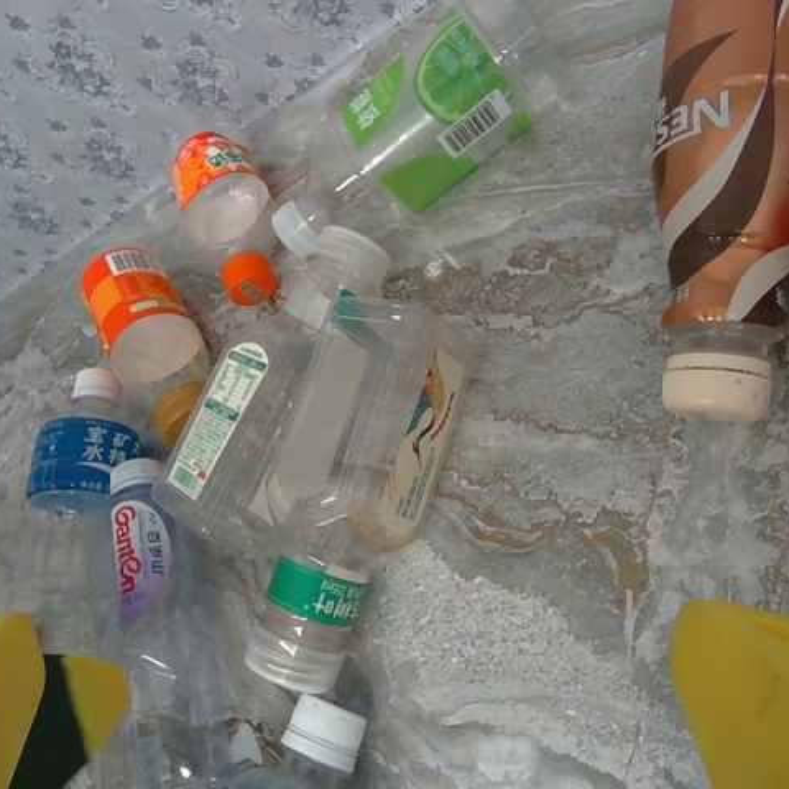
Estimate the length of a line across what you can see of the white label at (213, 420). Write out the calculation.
Actual span ≈ 7.7 cm
Opposite edges: (177, 488), (256, 344)
Apparent span = √((256 − 177)² + (488 − 344)²) = 164 px
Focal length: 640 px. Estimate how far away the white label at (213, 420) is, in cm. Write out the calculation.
Distance = focal length × actual span / apparent span = 640 × 7.7 / 164 = 30.0 cm
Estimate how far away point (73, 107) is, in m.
0.495
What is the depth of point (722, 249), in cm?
20.7
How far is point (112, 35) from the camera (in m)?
0.444
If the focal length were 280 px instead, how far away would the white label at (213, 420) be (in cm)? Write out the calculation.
Distance = focal length × actual span / apparent span = 280 × 7.7 / 164 = 13.1 cm
